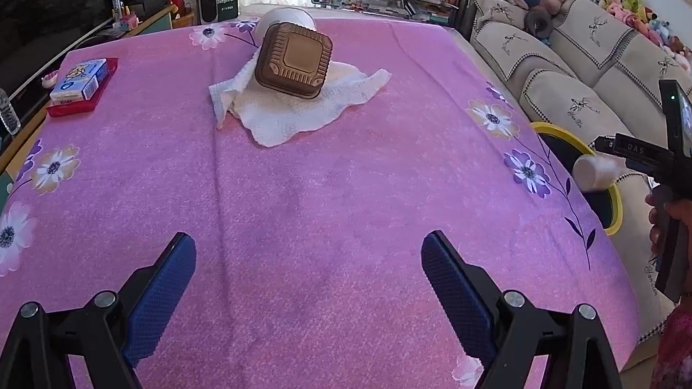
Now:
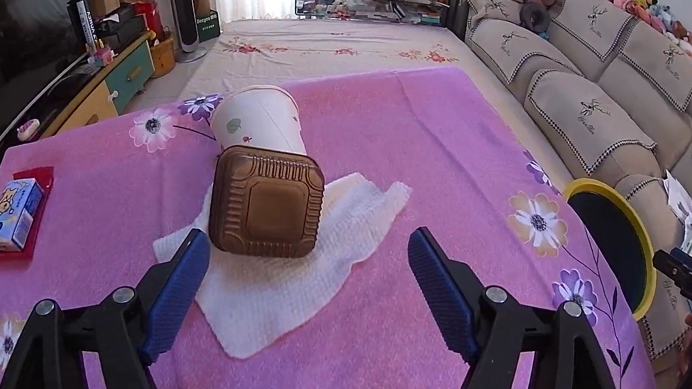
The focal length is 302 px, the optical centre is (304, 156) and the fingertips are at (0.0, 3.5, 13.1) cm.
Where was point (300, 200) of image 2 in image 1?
[317, 52]
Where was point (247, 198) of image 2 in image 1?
[285, 46]
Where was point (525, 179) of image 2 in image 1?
[485, 95]
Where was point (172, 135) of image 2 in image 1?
[222, 40]
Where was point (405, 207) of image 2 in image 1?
[386, 85]
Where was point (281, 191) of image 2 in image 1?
[306, 44]
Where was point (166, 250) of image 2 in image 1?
[219, 89]
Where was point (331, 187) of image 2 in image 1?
[336, 67]
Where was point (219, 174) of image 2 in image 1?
[268, 35]
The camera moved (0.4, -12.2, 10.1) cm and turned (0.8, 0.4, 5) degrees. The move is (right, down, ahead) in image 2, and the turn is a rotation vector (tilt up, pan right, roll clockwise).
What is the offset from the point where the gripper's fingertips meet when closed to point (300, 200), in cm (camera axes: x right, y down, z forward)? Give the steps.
Same point in image 1: (317, 52)
Lens distortion: small
With the camera's turn undone = (317, 52) rotated by (-0.8, -0.4, -5) degrees = (306, 56)
Disparity in y = 56 - 200 = -144 px
Pixels from centre = 56 - 156 = -100 px
Depth = (focal length * move down - pixels from centre * move ahead) / disparity = (302 * (-12.2) - (-100) * 10.1) / (-144) = (-3684.4 - (-1010)) / (-144) = -2674.4 / (-144) = 18.6 cm
Right of the camera = (x - centre x) * depth / focal length = (300 - 304) * 18.6 / 302 = -0.2 cm
Down from the camera = (y - centre y) * depth / focal length = (200 - 156) * 18.6 / 302 = 2.7 cm
Offset = (right, down, depth) - fingertips = (-0.2, 2.7, 18.6) - (0.0, 3.5, 13.1) = (-0.2, -0.8, 5.5) cm
Is that point where the fingertips would close? no
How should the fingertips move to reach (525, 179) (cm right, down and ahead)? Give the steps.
Same point in image 1: (485, 95)
Lens distortion: too large to triangulate
Estimated depth: about 24.7 cm
Right of the camera: about 22.6 cm
Down from the camera: about 2.3 cm
Offset = (right, down, depth) - fingertips = (22.6, 2.3, 24.7) - (0.0, 3.5, 13.1) = (22.6, -1.2, 11.6) cm
Is that point where the fingertips would close? no
